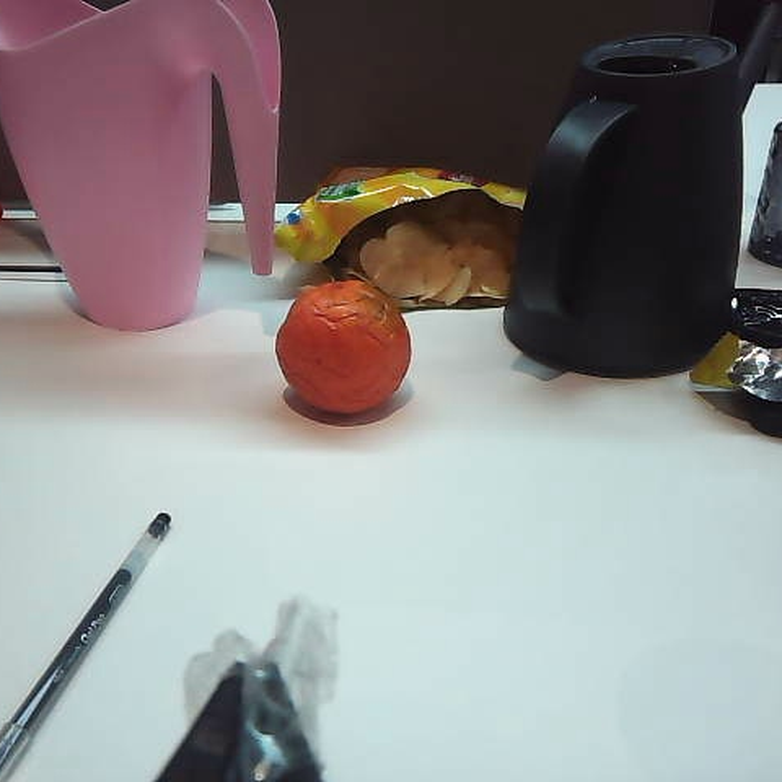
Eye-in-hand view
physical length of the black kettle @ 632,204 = 19.6 cm.
